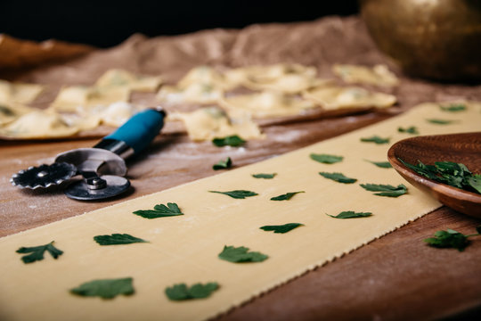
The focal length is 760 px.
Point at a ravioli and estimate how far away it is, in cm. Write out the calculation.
Pixel: (348, 97)
Edges: (303, 94), (395, 100)
Apparent size = √((395 − 303)² + (100 − 94)²) = 92 px
Actual size ≈ 9.6 cm
Depth = focal length × actual size / apparent size = 760 × 9.6 / 92 = 79.3 cm
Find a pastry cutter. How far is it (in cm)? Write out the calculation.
Pixel: (97, 160)
Edges: (20, 187), (163, 125)
Apparent size = √((163 − 20)² + (187 − 125)²) = 156 px
Actual size ≈ 11.3 cm
Depth = focal length × actual size / apparent size = 760 × 11.3 / 156 = 55.1 cm
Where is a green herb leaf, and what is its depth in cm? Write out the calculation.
Pixel: (105, 288)
Edges: (70, 291), (132, 286)
Apparent size = √((132 − 70)² + (291 − 286)²) = 62 px
Actual size ≈ 3.4 cm
Depth = focal length × actual size / apparent size = 760 × 3.4 / 62 = 41.7 cm
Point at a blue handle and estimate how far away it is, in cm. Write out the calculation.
Pixel: (140, 129)
Edges: (104, 139), (164, 116)
Apparent size = √((164 − 104)² + (139 − 116)²) = 64 px
Actual size ≈ 5.1 cm
Depth = focal length × actual size / apparent size = 760 × 5.1 / 64 = 60.6 cm
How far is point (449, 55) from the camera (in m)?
0.79
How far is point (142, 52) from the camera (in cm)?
100.5
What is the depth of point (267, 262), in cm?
43.5
